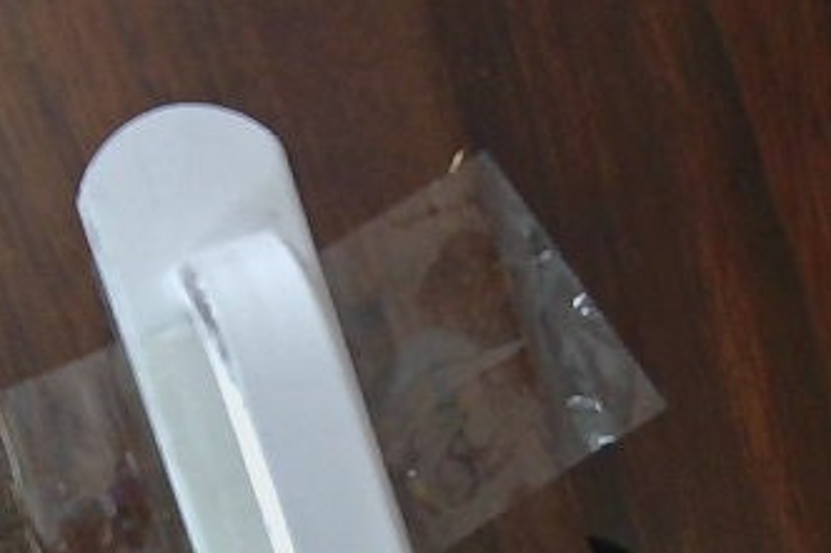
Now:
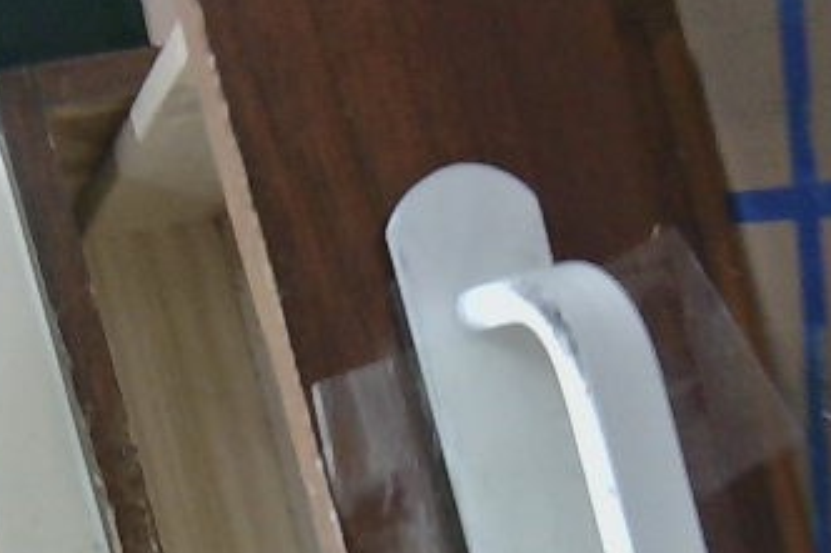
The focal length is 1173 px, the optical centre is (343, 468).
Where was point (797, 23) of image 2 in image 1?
out of view
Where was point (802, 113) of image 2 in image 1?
out of view
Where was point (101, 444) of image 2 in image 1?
out of view
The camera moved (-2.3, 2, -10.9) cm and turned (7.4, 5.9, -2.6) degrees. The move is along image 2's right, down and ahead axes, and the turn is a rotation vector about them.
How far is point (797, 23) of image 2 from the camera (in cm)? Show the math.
Match in image 1: out of view, so can't triangulate
Depth ≈ 31.7 cm
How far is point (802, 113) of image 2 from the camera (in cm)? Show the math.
Match in image 1: out of view, so can't triangulate
Depth ≈ 32.5 cm
